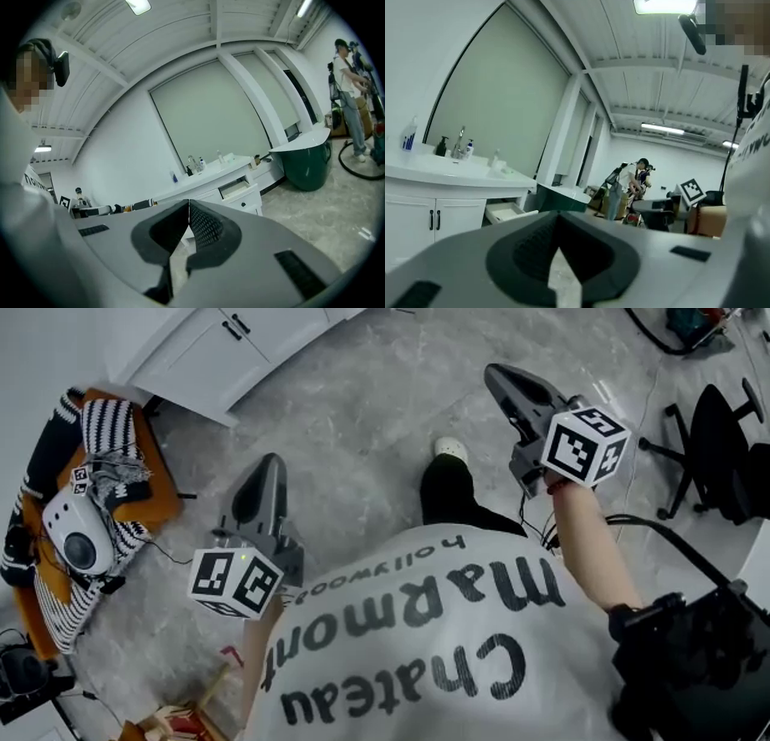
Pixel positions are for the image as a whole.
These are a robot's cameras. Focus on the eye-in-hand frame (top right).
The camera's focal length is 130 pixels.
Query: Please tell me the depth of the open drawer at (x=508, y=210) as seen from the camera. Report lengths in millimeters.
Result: Roughly 827 mm from the viewpoint.
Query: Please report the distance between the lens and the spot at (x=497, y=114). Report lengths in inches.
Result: 45.0 in or so.
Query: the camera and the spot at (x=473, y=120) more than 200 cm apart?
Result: No.
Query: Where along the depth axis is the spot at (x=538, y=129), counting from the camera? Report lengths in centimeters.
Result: Roughly 175.4 cm.
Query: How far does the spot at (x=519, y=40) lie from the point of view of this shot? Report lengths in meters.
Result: Its depth is about 1.067 m.
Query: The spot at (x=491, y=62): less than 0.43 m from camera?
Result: No.
